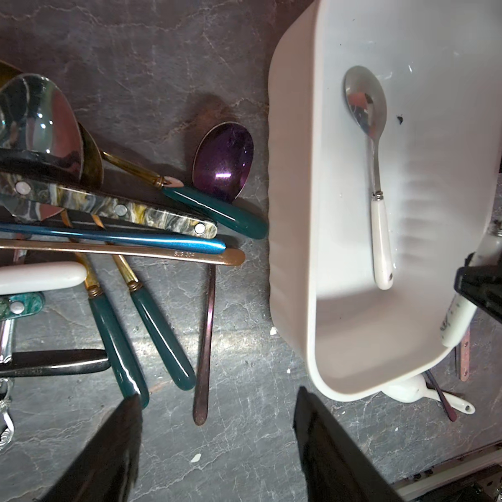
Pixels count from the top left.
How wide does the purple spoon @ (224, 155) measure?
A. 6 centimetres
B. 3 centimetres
B

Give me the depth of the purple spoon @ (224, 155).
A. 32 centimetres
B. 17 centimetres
B

